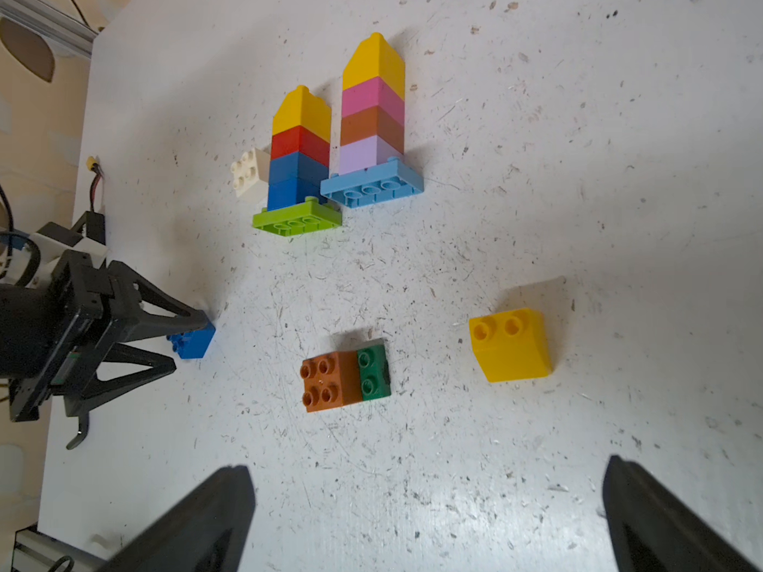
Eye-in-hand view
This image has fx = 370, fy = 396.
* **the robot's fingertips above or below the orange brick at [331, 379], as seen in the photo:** Below.
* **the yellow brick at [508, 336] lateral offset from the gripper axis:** 41 mm to the right.
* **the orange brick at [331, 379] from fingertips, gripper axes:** 58 mm to the left, 68 mm down and 119 mm forward.
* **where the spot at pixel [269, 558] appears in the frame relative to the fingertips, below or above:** Below.
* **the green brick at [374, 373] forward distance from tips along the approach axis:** 125 mm.
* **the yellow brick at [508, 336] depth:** 176 mm.
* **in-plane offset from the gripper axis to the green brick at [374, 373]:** 31 mm to the left and 68 mm down.
